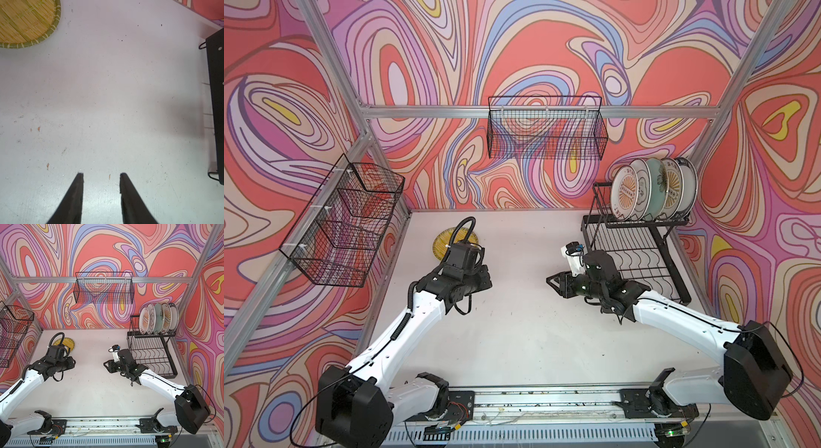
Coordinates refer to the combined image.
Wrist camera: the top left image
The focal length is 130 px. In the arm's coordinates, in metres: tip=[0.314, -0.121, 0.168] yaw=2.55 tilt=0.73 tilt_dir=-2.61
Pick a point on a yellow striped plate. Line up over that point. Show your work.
Yellow striped plate: pixel (5, 21)
Going straight down, the gripper lands at: (72, 153)
Error right in the picture ≈ -0.125 m
Error up in the picture ≈ 0.213 m
Picture right, in the arm's axes = (cos(yaw), sin(yaw)) = (cos(2.55), sin(2.55)) = (-0.830, 0.558)
Picture up, in the arm's axes = (-sin(yaw), cos(yaw)) = (-0.558, -0.830)
Move = error right × picture right + error up × picture up = -0.125 × (-0.830, 0.558) + 0.213 × (-0.558, -0.830) = (-0.015, -0.247) m
Target = tip + move = (0.314, -0.121) + (-0.015, -0.247) = (0.299, -0.368) m
Distance to move = √((-0.015)² + (-0.247)²) = 0.247 m
Lined up before the move (within 0.02 m)? 0.247 ≥ 0.02, so no
